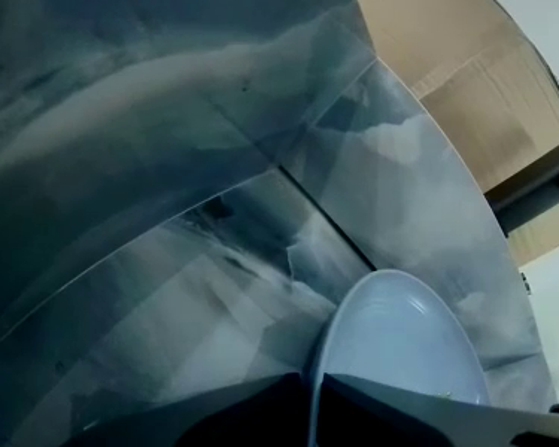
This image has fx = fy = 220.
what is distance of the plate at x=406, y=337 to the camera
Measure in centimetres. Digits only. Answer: 16.0
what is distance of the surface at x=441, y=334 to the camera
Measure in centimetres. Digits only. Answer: 16.4
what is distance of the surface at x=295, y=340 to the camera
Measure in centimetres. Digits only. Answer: 11.4
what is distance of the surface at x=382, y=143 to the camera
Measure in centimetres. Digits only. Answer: 17.5
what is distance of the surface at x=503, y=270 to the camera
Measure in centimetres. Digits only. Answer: 15.6
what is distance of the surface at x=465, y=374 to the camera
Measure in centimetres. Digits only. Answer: 14.2
